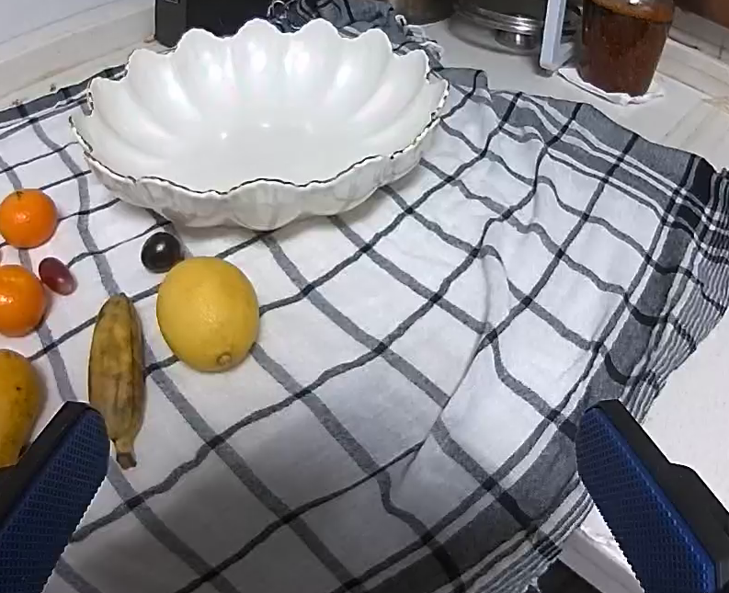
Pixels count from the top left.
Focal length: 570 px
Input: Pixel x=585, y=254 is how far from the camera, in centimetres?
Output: Pixel x=585, y=254 sits about 37.6 cm away.
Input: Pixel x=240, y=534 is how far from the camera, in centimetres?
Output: Pixel x=240, y=534 sits about 24.7 cm away.
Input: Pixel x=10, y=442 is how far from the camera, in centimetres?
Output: Pixel x=10, y=442 sits about 24.3 cm away.
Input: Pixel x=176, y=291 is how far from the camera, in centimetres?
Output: Pixel x=176, y=291 sits about 28.1 cm away.
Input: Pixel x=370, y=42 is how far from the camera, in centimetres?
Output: Pixel x=370, y=42 sits about 48.1 cm away.
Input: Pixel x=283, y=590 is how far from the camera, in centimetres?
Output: Pixel x=283, y=590 sits about 24.7 cm away.
